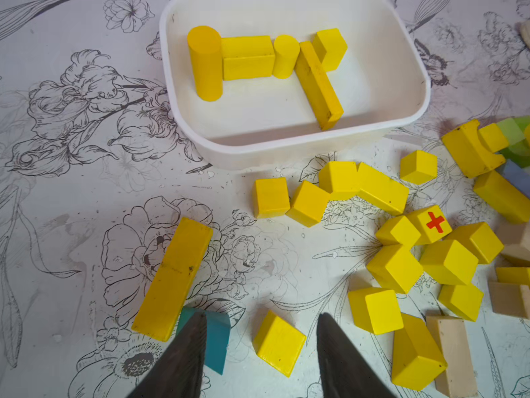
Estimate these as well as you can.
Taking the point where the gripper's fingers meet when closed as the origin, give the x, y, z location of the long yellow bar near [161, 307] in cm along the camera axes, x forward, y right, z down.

(8.6, -8.2, 3.2)

